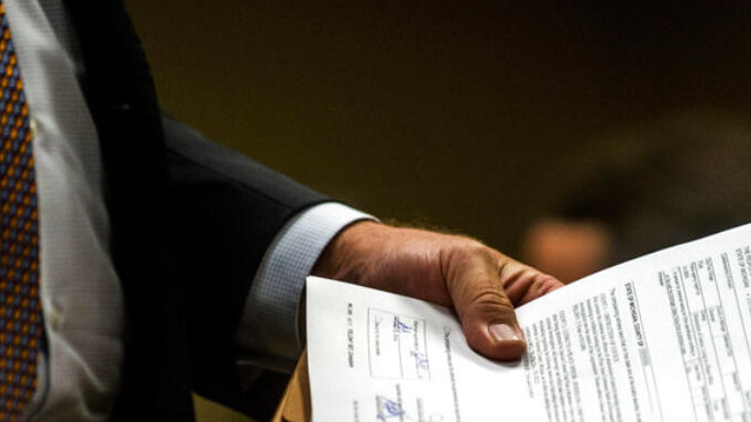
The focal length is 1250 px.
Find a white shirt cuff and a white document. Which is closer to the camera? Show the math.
White shirt cuff: at (287, 287), depth ≈ 70.3 cm
White document: at (622, 376), depth ≈ 54.4 cm
Comparison: 54.4 < 70.3
Closer to the camera: white document
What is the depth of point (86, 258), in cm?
64.7
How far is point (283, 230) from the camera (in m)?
0.712
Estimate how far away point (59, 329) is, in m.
0.631
